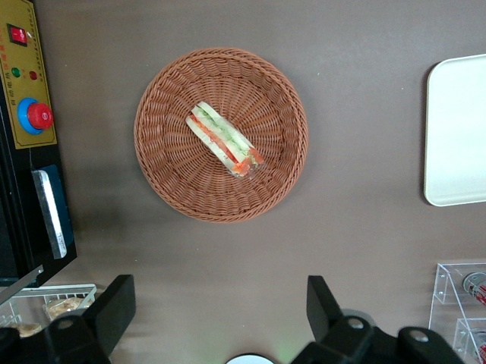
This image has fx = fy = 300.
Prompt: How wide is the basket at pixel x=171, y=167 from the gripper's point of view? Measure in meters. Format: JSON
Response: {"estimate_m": 0.292}

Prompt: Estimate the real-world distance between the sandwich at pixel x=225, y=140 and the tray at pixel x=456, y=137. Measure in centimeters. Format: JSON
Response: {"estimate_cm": 42.4}

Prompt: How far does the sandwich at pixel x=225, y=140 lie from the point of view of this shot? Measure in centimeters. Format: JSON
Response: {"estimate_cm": 44.6}

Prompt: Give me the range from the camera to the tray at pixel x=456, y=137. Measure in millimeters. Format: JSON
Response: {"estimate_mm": 532}

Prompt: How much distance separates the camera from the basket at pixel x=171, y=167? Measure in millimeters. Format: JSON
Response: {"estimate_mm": 549}

